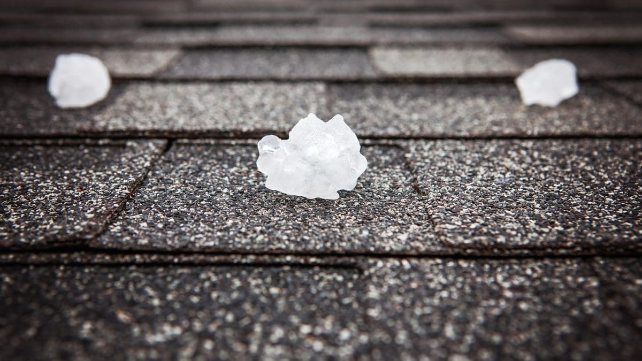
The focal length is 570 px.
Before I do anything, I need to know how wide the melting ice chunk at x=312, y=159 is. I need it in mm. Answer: 52 millimeters.
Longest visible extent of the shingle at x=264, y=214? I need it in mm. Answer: 140 millimeters.
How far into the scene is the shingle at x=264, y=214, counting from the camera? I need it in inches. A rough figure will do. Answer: 10 inches.
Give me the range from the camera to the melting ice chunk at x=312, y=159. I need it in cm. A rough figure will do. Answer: 28 centimeters.
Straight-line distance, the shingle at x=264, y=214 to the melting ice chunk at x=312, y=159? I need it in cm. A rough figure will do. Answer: 4 centimeters.
